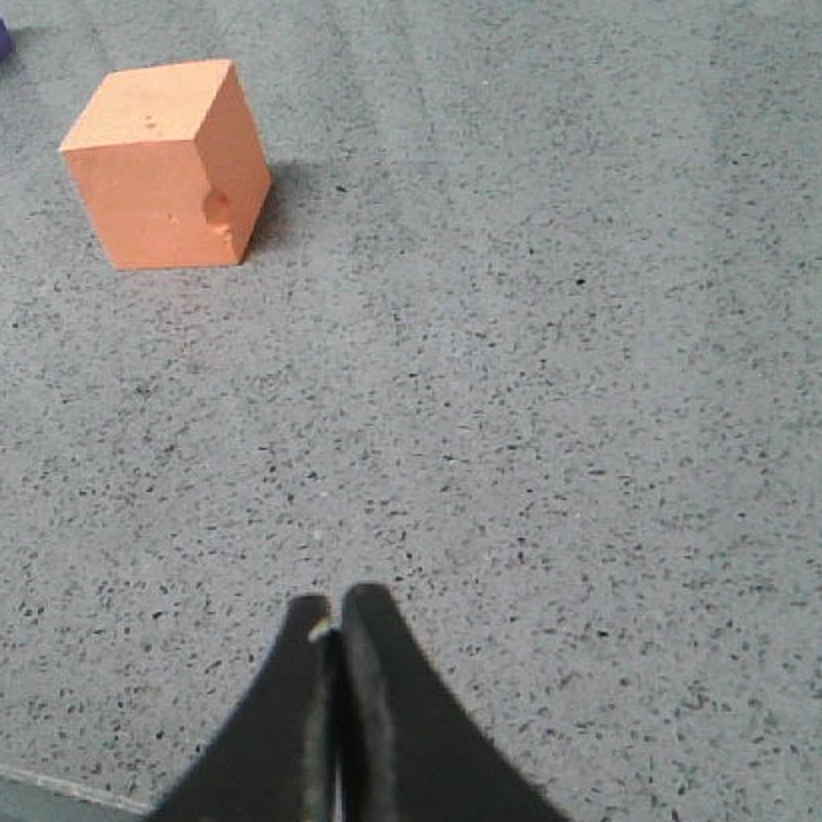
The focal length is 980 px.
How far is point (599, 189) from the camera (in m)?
0.398
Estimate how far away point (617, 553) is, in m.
0.282
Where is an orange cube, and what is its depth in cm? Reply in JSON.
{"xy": [163, 151], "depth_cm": 38.2}
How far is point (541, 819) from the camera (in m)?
0.069
